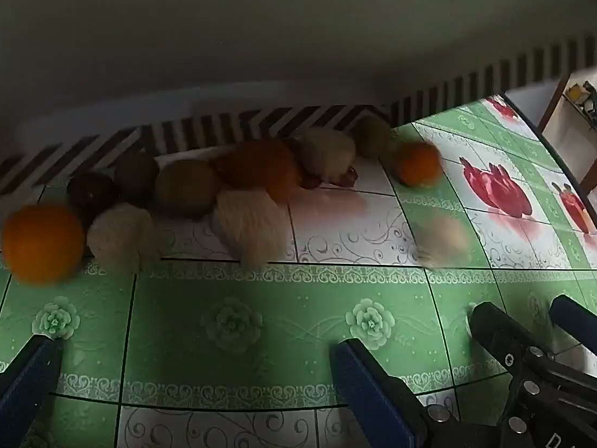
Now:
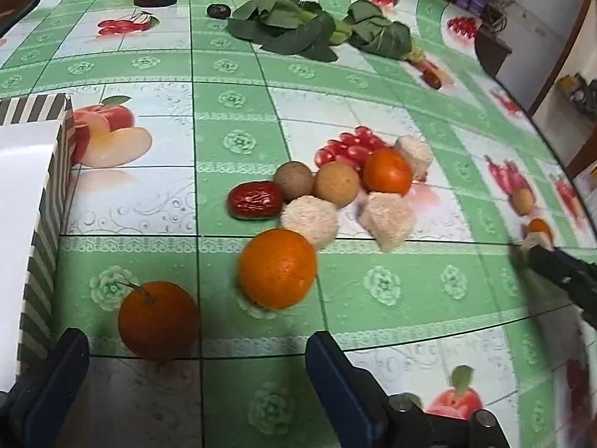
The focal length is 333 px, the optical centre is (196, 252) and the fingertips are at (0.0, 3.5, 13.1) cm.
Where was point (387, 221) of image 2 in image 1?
[243, 229]
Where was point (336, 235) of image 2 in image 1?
[163, 252]
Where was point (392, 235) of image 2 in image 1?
[247, 248]
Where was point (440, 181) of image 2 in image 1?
[379, 187]
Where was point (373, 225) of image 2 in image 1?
[224, 236]
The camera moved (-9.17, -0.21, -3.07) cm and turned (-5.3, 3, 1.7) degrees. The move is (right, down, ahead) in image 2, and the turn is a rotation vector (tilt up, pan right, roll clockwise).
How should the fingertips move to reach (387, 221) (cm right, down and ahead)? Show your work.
Match in image 1: (243, 229)
Lens distortion: too large to triangulate
Depth by eye ~ 15.8 cm
Right of the camera ~ 10.3 cm
Down from the camera ~ -1.7 cm
Offset = (right, down, depth) - fingertips = (10.3, -1.7, 15.8) - (0.0, 3.5, 13.1) = (10.3, -5.2, 2.7) cm
Would closing now pinch that exact spot? no
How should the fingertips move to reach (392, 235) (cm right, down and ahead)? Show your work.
Match in image 1: (247, 248)
Lens distortion: too large to triangulate
Depth by eye ~ 15.6 cm
Right of the camera ~ 10.5 cm
Down from the camera ~ -1.0 cm
Offset = (right, down, depth) - fingertips = (10.5, -1.0, 15.6) - (0.0, 3.5, 13.1) = (10.5, -4.5, 2.5) cm
Would closing now pinch that exact spot? no
